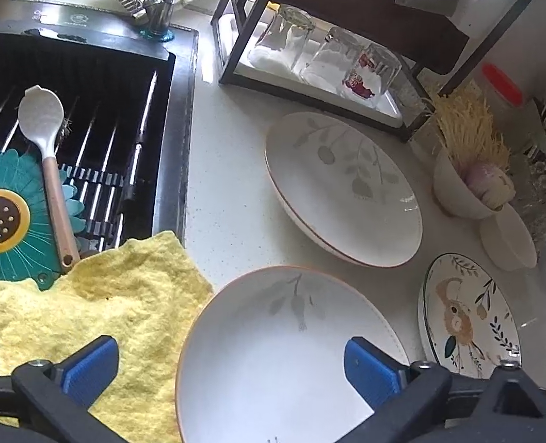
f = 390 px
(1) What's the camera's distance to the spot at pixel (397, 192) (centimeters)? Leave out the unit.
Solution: 41.6
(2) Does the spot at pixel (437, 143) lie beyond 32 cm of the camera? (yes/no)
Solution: Yes.
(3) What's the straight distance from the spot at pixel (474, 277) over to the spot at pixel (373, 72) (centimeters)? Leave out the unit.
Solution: 30.1
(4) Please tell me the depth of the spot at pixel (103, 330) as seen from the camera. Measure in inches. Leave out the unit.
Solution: 8.5
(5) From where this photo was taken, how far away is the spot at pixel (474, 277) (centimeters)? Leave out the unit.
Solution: 41.3
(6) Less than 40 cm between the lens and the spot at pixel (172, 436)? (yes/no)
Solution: Yes.
